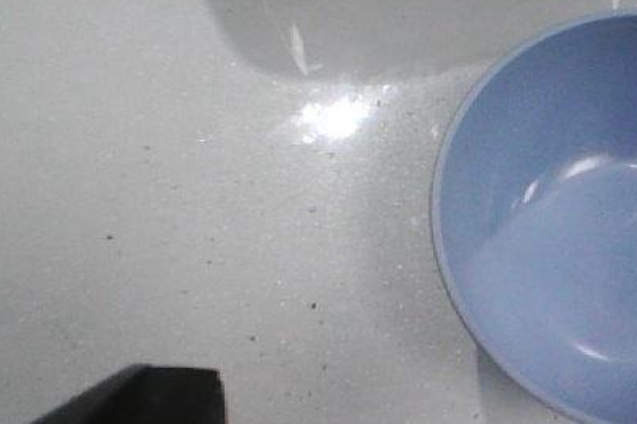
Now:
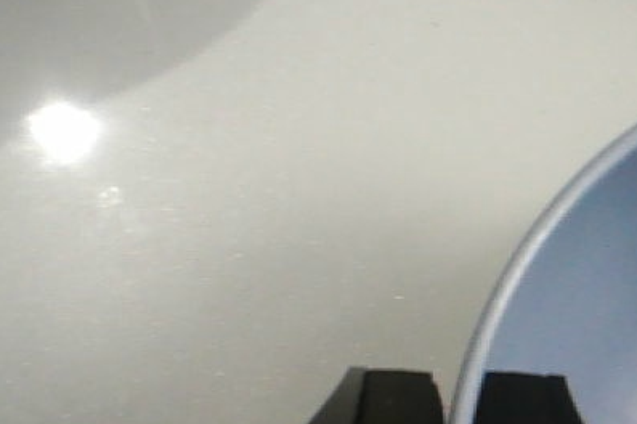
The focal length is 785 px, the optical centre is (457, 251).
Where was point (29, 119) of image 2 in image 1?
hidden
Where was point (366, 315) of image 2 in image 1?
out of view
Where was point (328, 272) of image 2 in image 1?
out of view
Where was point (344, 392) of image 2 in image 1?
on the gripper
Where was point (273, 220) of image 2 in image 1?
out of view
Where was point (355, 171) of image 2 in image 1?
out of view
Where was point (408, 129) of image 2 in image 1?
out of view
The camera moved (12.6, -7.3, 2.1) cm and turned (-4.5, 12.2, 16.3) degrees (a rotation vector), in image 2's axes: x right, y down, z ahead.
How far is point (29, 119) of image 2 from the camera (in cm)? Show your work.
Match in image 1: hidden, so can't triangulate
Depth ≈ 29.1 cm
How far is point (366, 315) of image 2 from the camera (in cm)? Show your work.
Match in image 1: out of view, so can't triangulate
Depth ≈ 28.5 cm
